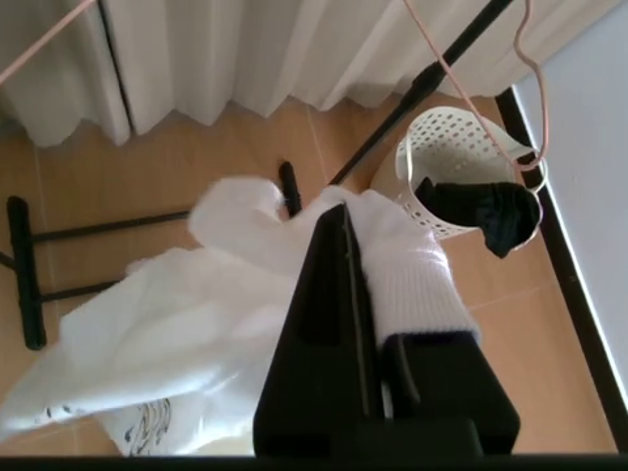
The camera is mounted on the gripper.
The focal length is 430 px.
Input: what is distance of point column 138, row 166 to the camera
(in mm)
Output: around 1261 millimetres
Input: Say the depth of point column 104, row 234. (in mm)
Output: around 1191 millimetres
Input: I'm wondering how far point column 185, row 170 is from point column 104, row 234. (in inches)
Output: around 11.5 inches
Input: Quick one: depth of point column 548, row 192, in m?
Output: around 1.577 metres
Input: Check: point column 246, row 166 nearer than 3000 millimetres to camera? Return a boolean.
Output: true
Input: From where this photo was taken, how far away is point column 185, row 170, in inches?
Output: around 51.1 inches
